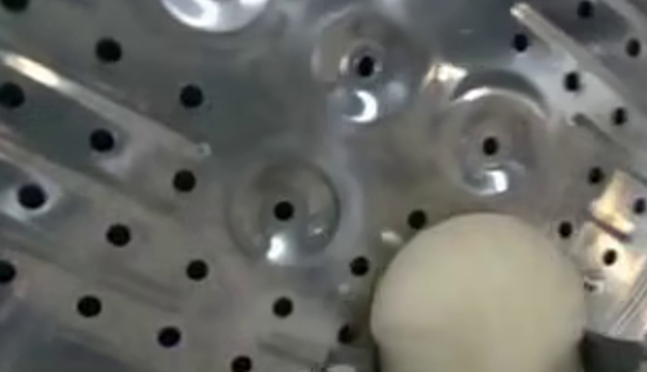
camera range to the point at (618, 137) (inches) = 9.4
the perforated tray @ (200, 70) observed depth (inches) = 8.3
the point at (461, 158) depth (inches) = 9.0
